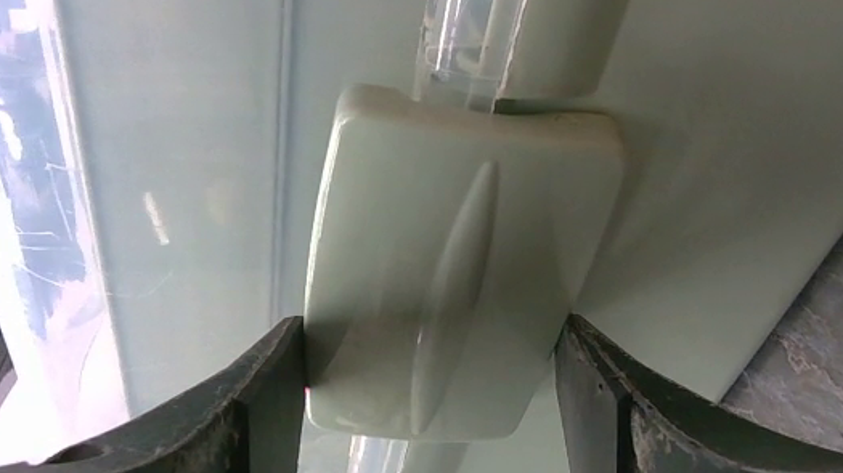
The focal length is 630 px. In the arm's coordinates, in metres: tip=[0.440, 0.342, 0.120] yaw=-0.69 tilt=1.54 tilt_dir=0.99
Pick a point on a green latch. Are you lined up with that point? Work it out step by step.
Green latch: at (461, 268)
Where the gripper would land if it went straight down: (818, 368)
Offset right in the image ≈ 0.024 m (as if seen from straight overhead; perspective puts the point's pixel left of the landing spot)
Offset up in the image ≈ 0.002 m
Image right, in the arm's axes = (cos(yaw), sin(yaw)) = (cos(-0.69), sin(-0.69)) = (0.771, -0.637)
Image up, in the arm's axes = (-sin(yaw), cos(yaw)) = (0.637, 0.771)
Move = offset right × image right + offset up × image up = 0.024 × (0.771, -0.637) + 0.002 × (0.637, 0.771) = (0.020, -0.014) m
Target = tip + move = (0.440, 0.342) + (0.020, -0.014) = (0.460, 0.328) m
Distance to move = √(0.020² + (-0.014)²) = 0.024 m
Lined up (within 0.02 m)? 0.024 ≥ 0.02, so no
